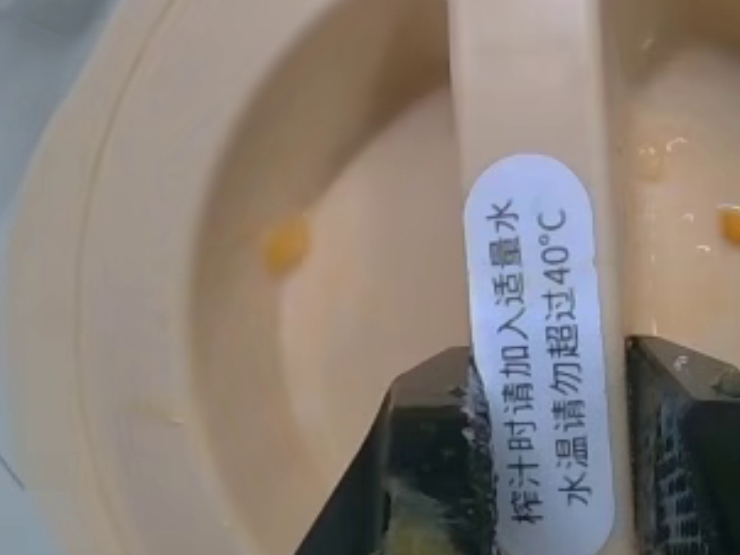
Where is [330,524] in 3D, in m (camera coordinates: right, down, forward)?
(-0.003, 0.019, 0.073)

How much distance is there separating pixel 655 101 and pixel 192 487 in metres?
0.073

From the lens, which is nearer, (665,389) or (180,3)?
(665,389)

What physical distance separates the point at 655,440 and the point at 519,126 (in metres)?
0.036

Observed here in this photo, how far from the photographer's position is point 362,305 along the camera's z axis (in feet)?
0.411

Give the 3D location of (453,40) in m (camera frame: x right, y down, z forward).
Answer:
(0.009, -0.026, 0.106)

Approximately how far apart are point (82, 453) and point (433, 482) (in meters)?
0.063

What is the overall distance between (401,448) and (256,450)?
0.047 metres

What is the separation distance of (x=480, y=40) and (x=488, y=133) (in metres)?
0.011

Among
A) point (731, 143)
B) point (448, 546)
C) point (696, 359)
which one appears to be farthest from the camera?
point (731, 143)

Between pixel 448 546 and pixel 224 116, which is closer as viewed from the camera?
pixel 448 546

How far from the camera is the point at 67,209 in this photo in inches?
4.94

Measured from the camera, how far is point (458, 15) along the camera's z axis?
0.106 meters

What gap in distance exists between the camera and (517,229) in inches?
3.85

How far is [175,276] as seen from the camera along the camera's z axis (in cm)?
12.1

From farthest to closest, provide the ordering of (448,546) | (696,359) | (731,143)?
1. (731,143)
2. (696,359)
3. (448,546)

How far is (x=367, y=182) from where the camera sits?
0.421 ft

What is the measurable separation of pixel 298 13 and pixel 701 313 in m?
0.058

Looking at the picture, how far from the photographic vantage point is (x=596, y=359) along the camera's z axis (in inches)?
3.71

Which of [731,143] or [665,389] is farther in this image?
[731,143]

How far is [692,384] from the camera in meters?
0.084

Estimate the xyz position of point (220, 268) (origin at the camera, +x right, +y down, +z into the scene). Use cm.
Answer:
(-1.9, -0.1, 12.3)

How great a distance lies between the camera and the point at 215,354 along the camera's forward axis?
123 mm
